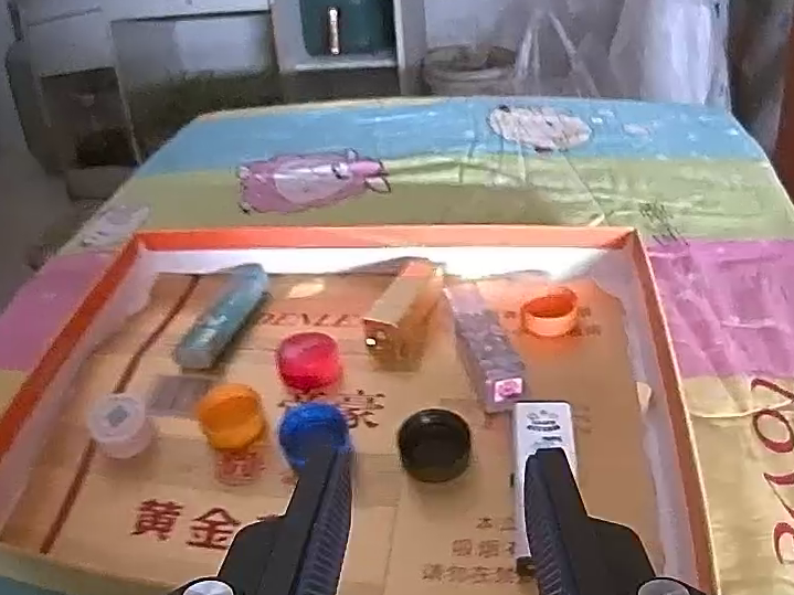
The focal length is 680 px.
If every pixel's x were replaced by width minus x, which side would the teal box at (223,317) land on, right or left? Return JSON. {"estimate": "right"}
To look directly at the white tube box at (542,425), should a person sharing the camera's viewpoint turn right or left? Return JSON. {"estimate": "right"}
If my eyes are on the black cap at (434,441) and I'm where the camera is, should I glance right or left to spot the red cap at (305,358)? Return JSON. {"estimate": "left"}
